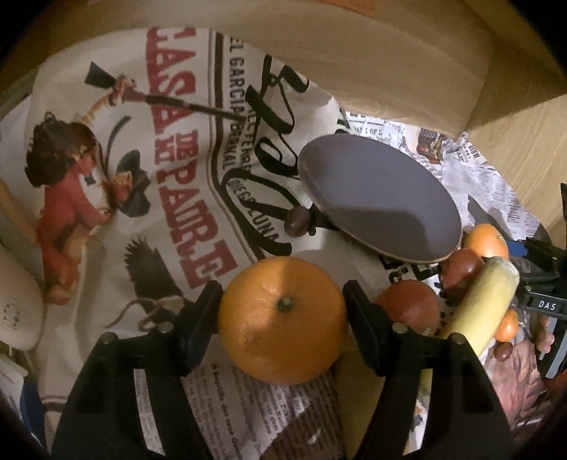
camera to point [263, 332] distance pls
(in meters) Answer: 0.082 meters.
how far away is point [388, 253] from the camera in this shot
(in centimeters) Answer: 14.4 centimeters.
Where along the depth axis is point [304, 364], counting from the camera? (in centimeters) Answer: 8.0 centimeters.
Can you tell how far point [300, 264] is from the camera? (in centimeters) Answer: 10.2 centimeters.
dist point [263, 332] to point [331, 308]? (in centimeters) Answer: 3.2 centimeters.
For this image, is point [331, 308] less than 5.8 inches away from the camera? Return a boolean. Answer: True
